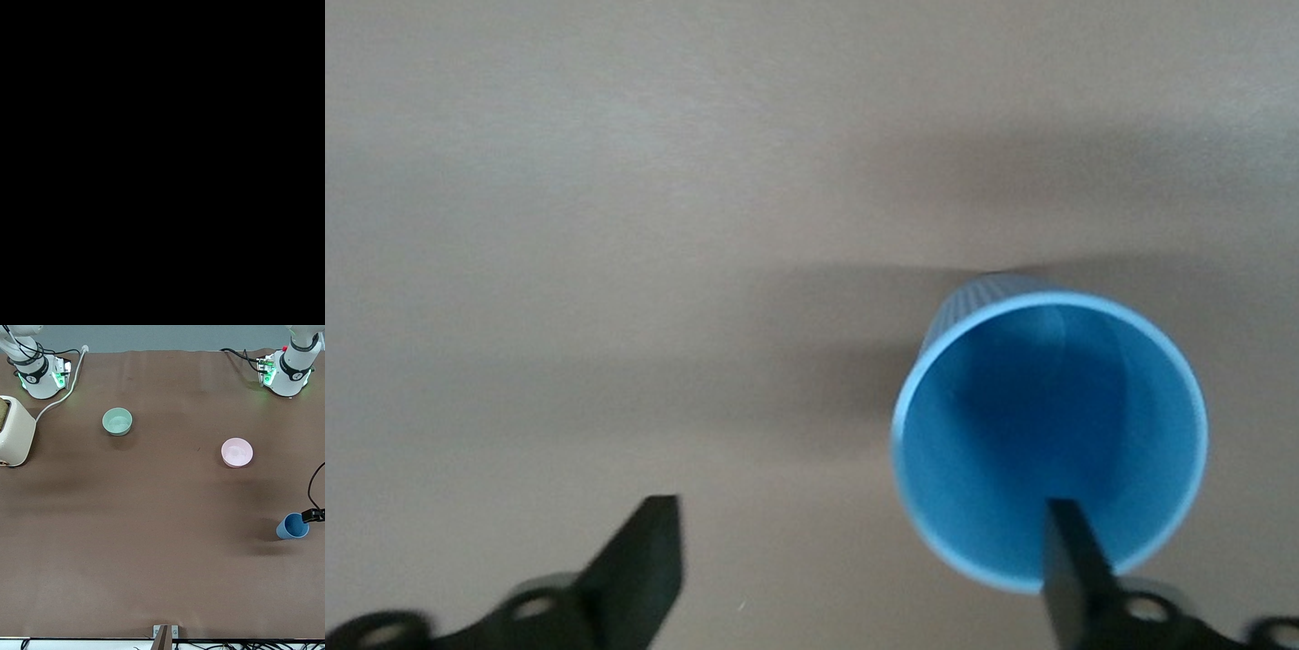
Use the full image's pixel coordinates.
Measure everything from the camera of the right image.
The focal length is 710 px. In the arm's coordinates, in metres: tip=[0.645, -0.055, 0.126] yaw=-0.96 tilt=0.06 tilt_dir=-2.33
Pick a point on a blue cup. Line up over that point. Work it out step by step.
Blue cup: pixel (1050, 437)
Spot straight below the gripper: (875, 396)
Gap right in the image ≈ 0.062 m
Gap up in the image ≈ -0.007 m
Image right, in the arm's axes = (cos(yaw), sin(yaw)) = (cos(-0.96), sin(-0.96)) = (0.574, -0.819)
Image up, in the arm's axes = (-sin(yaw), cos(yaw)) = (0.819, 0.574)
Move = gap right × image right + gap up × image up = 0.062 × (0.574, -0.819) + (-0.007) × (0.819, 0.574) = (0.030, -0.055) m
New position = tip + move = (0.645, -0.055) + (0.030, -0.055) = (0.675, -0.110) m
Length of the move = √(0.030² + (-0.055)²) = 0.063 m
Lined up before moving (within 0.02 m)? 0.063 ≥ 0.02, so no
